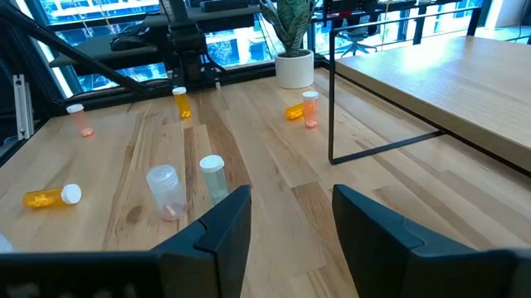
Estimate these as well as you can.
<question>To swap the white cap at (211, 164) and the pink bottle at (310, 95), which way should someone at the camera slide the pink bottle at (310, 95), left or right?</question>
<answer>left</answer>
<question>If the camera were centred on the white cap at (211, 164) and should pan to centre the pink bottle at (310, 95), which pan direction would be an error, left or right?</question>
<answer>left</answer>
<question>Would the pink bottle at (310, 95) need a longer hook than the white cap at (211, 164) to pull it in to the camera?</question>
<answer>yes</answer>
